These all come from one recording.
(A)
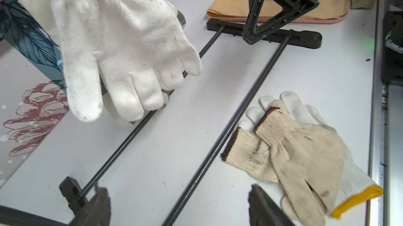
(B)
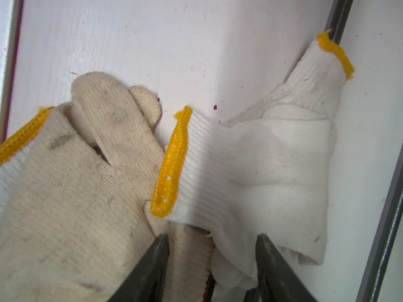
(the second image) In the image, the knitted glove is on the left.
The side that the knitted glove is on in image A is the left.
